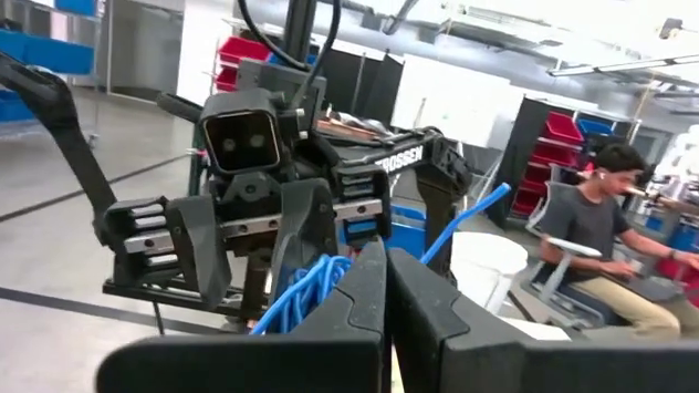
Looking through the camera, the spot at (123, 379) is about 0.1 feet away.
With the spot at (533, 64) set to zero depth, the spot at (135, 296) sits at -14.3 feet.
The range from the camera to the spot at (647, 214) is 9.6 feet.
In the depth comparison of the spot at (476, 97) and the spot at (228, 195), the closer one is the spot at (228, 195).
